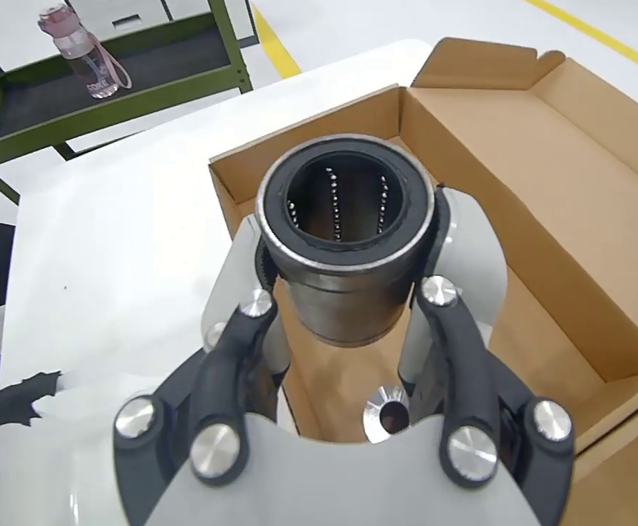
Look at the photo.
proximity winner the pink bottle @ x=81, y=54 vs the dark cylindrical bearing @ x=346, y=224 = dark cylindrical bearing
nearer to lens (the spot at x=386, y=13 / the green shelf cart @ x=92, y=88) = green shelf cart @ x=92, y=88
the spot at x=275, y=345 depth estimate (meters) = 0.093
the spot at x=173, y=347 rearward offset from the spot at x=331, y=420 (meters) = 0.057
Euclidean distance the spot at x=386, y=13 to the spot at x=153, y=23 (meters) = 1.097
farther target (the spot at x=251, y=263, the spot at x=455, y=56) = spot at x=455, y=56
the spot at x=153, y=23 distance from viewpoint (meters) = 1.468
